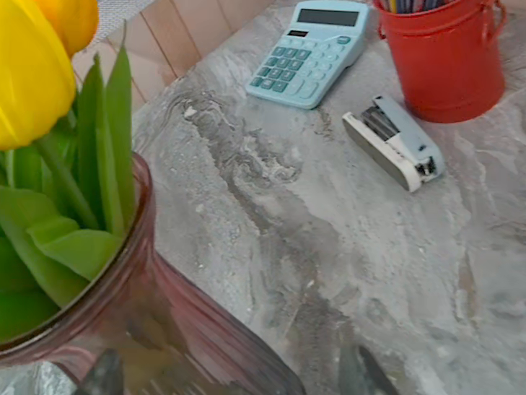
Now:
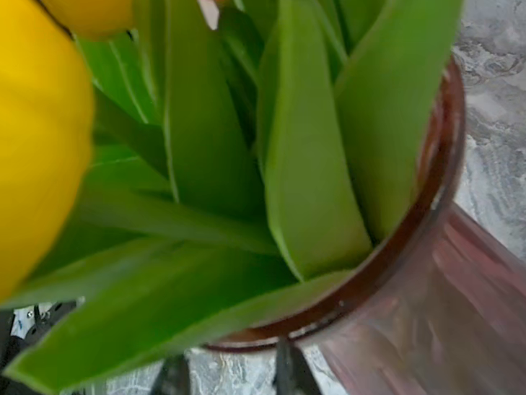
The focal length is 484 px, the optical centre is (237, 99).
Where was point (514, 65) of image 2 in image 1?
[292, 175]
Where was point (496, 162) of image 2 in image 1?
[269, 247]
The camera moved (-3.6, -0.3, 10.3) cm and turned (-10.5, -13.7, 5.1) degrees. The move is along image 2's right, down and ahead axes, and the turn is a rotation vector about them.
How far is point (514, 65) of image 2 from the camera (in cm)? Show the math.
Match in image 1: (292, 175)
Lens distortion: small
Without the rotation = (292, 175) rotated by (10.5, 13.7, -5.1) degrees = (417, 76)
Shift in x = 417 - 514 = -97 px
Pixels from centre = 417 - 237 = 180 px
Depth = (focal length × move right - pixels from centre × move ahead) / shift = (484 × (-3.6) - 180 × 10.3) / (-97) = (-1742.4 - 1854) / (-97) = -3596.4 / (-97) = 37.1 cm
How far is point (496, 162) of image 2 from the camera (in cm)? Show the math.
Match in image 1: (269, 247)
Lens distortion: small, but non-square pixels can throw off triangulation
Depth ≈ 32.6 cm
